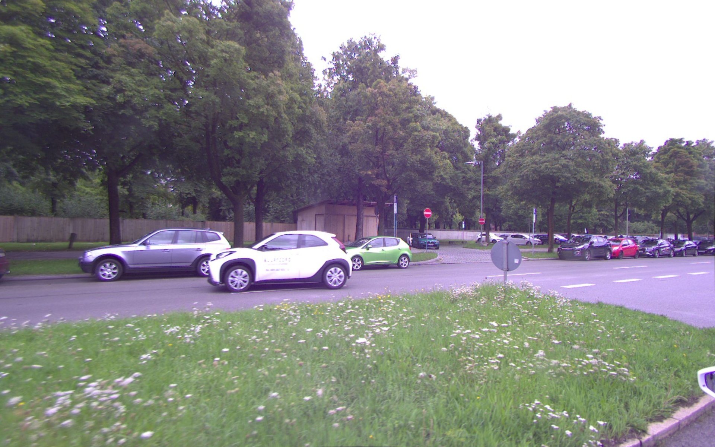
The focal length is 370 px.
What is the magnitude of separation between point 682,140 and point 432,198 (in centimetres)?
2492

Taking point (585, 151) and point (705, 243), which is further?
point (705, 243)

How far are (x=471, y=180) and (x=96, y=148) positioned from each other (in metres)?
35.0

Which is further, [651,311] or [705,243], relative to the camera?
[705,243]

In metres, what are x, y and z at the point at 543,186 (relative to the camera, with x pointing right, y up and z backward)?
(13.77, 2.85, -27.54)

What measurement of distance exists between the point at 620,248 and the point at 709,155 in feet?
76.9

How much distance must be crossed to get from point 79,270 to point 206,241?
166 inches

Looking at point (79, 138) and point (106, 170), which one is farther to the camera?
point (106, 170)

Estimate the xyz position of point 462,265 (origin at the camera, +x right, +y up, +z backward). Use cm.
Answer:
(463, -172, -1664)

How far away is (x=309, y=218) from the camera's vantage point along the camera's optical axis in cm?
3418

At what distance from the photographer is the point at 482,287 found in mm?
6796

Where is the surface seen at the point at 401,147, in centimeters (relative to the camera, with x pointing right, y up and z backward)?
(208, 380, -1846)

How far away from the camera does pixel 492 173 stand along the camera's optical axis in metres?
37.3

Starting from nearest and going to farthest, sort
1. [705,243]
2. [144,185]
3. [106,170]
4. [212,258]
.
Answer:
1. [212,258]
2. [106,170]
3. [705,243]
4. [144,185]

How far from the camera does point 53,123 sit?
14782 millimetres

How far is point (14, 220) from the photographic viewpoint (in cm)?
2580

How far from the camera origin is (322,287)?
9453 millimetres

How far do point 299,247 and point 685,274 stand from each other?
1404 centimetres

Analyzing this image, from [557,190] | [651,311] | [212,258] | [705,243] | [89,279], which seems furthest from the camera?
[705,243]

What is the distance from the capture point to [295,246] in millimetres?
9423

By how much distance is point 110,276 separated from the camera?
11.1 m

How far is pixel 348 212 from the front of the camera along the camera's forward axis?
109 ft

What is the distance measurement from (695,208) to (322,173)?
45046mm
